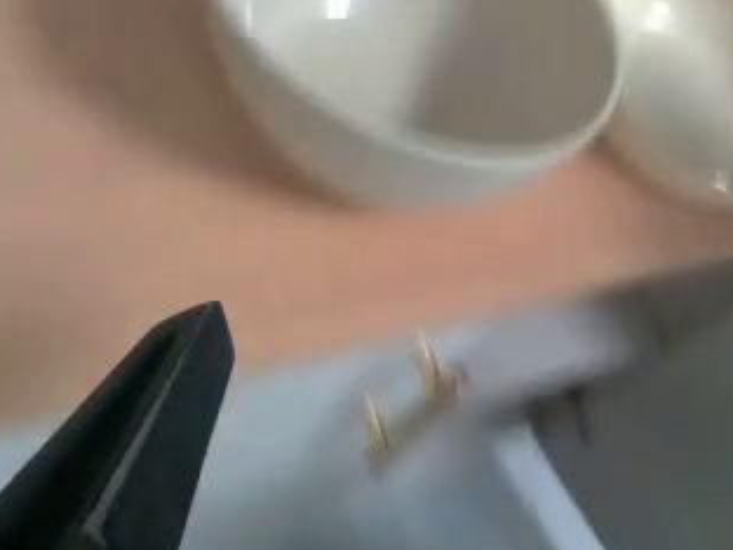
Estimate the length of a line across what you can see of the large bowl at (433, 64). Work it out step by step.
True span ≈ 12.9 cm
Endpoints: (226, 64), (616, 64)
Span in pixels = 616 - 226 = 390 px
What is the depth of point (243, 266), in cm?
23.8
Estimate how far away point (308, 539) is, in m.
0.978
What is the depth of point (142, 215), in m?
0.233
